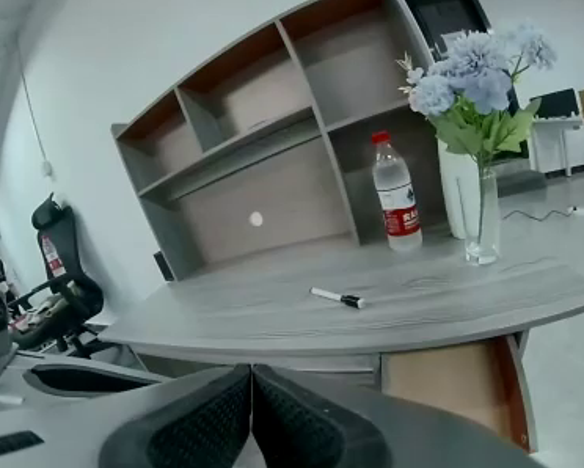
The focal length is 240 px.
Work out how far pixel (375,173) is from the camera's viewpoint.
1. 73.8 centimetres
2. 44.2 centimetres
2
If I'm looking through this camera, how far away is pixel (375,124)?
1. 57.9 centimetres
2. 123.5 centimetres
1
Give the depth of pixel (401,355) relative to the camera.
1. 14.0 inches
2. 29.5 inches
1
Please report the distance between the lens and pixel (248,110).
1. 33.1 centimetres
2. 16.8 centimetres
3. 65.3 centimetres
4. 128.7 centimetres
3
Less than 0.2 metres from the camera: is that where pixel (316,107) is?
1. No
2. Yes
1
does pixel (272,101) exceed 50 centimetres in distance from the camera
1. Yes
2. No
1
